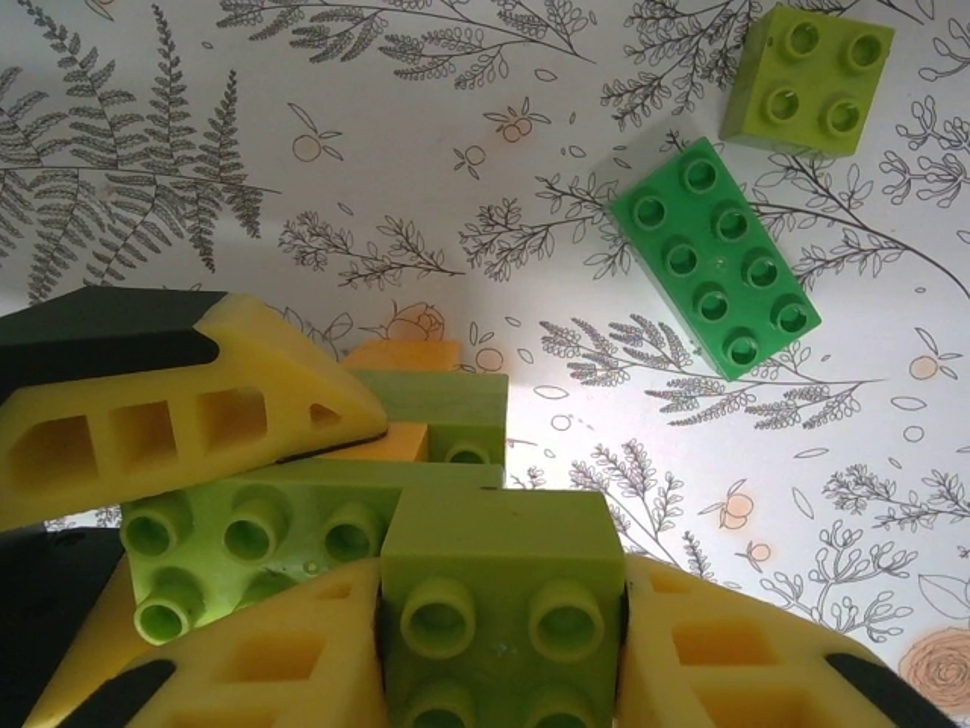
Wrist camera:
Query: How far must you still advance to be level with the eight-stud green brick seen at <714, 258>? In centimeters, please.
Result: 9.2 cm along the approach axis.
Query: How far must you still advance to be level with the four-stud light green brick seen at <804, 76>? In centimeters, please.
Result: 10.0 cm along the approach axis.
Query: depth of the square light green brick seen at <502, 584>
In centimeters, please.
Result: Close to 7.6 cm.
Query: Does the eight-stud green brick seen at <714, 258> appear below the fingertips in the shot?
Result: No.
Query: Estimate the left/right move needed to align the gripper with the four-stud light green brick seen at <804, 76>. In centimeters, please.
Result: Something like 8.2 cm to the right.
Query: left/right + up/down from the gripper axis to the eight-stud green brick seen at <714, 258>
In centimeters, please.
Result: The sideways and vertical offset from the gripper's axis to the eight-stud green brick seen at <714, 258> is 6.3 cm to the right and 2.8 cm up.
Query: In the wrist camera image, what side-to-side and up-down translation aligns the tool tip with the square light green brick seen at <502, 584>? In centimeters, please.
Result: 0.0 cm to the right and 1.4 cm up, then it's aligned.
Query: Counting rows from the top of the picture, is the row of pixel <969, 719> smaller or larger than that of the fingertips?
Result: The row number is larger for pixel <969, 719>.
